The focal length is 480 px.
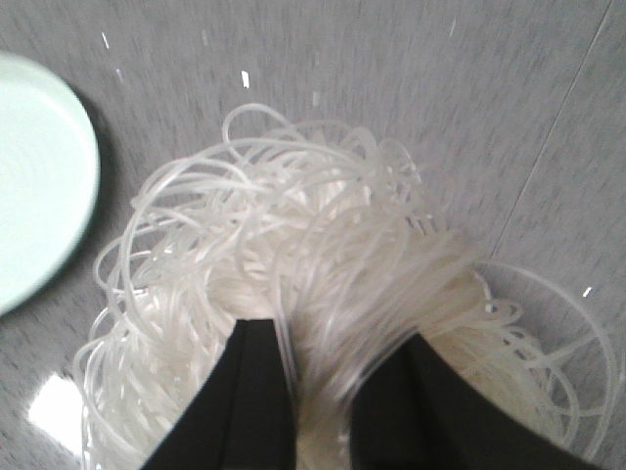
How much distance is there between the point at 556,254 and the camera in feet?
1.061

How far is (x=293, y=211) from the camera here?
0.135m

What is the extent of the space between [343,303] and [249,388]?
0.028 meters

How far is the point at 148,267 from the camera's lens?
0.169 meters

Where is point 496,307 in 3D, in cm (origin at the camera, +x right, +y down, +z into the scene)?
(11.9, 5.4, 30.9)

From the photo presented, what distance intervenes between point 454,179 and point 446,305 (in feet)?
0.817

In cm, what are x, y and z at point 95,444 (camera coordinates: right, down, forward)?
(-8.6, 8.9, 19.6)

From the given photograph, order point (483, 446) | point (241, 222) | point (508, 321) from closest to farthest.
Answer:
point (483, 446)
point (241, 222)
point (508, 321)

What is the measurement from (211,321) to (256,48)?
29.7 cm

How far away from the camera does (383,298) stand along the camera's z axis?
0.103m

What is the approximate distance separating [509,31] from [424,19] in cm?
6.7

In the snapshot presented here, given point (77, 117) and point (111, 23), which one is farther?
point (111, 23)

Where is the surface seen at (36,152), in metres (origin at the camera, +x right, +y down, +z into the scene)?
(-0.188, -0.049, 0.335)

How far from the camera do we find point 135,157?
13.34 inches

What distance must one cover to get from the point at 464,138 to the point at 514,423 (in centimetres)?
30.6

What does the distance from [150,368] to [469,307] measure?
10.0 centimetres

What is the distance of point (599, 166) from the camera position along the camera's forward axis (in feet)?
1.141

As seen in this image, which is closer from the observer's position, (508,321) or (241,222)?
(241,222)

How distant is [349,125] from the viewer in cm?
35.6

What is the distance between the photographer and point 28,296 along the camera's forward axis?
0.301 metres

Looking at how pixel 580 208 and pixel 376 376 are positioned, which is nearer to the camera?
pixel 376 376

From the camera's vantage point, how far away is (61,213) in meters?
0.320

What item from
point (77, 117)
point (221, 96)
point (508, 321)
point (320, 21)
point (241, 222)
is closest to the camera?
point (241, 222)
